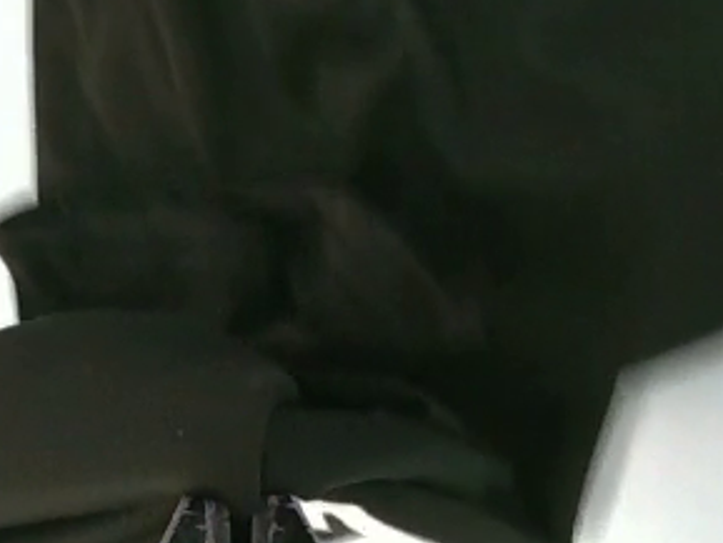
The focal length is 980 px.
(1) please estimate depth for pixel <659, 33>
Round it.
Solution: In camera coordinates, pixel <659, 33> has a depth of 0.23 m.
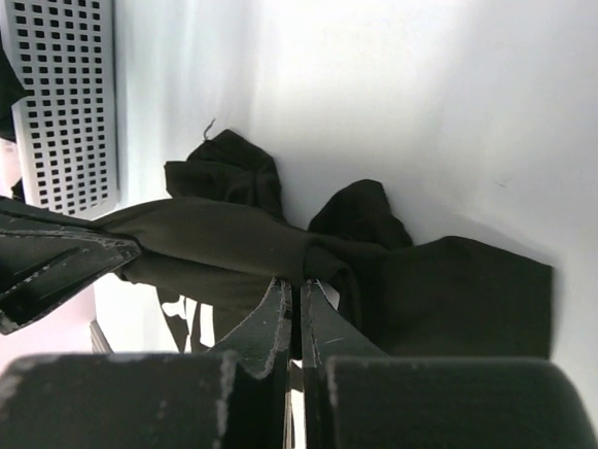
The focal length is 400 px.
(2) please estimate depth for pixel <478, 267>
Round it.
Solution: In camera coordinates, pixel <478, 267> has a depth of 0.17 m.
